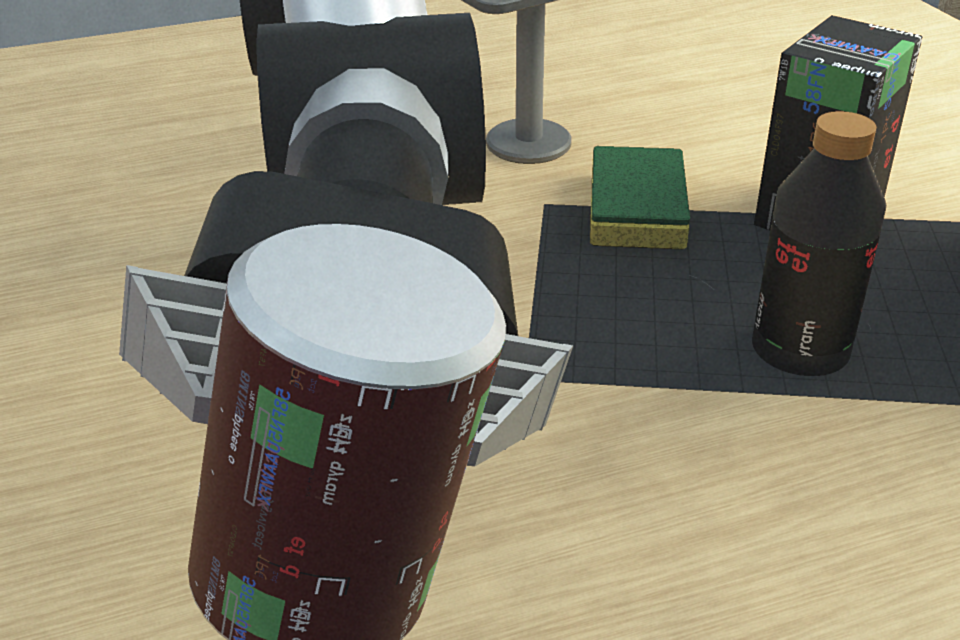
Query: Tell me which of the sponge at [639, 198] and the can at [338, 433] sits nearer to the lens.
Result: the can
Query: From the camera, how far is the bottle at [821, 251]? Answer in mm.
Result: roughly 589 millimetres
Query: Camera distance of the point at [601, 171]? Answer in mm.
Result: roughly 785 millimetres
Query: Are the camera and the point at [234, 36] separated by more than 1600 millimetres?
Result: no
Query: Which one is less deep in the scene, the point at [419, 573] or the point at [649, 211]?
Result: the point at [419, 573]
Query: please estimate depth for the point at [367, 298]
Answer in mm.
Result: roughly 282 millimetres
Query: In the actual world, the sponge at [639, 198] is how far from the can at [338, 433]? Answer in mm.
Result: roughly 521 millimetres
